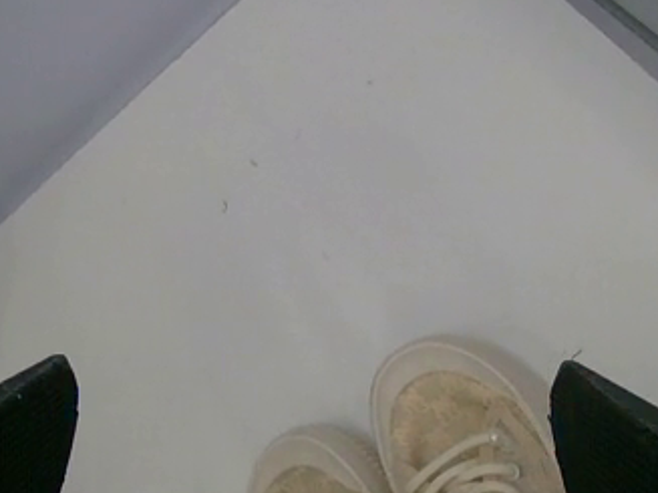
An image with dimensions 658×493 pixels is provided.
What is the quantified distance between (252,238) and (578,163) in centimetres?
24.8

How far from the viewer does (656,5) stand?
510 mm

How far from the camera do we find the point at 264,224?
0.605 meters

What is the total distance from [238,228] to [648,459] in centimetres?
52.8

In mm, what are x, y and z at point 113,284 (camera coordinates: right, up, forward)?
(-184, -33, 672)

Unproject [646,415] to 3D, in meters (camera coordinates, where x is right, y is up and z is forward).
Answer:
(0.047, -0.025, 0.116)

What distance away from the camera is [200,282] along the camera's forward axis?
2.023 ft

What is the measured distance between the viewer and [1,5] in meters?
0.679

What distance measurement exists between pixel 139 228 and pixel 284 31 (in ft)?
0.694

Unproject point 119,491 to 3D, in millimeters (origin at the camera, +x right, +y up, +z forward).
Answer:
(-155, -181, 571)

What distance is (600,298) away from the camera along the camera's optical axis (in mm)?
443

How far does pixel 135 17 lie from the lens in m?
0.735

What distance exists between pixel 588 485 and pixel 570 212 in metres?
0.365

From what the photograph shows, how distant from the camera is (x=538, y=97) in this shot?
0.522m

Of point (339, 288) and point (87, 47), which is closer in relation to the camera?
point (339, 288)

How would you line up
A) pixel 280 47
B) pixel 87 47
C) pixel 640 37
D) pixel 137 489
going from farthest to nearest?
pixel 87 47 > pixel 280 47 > pixel 137 489 > pixel 640 37

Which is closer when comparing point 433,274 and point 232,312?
point 433,274

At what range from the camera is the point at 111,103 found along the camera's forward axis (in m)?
0.780

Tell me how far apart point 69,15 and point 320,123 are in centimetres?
26.6

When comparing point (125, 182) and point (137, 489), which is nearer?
point (137, 489)

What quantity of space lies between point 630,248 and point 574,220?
0.039m

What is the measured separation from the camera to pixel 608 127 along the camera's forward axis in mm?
486

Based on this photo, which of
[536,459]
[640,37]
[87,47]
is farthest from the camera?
[87,47]
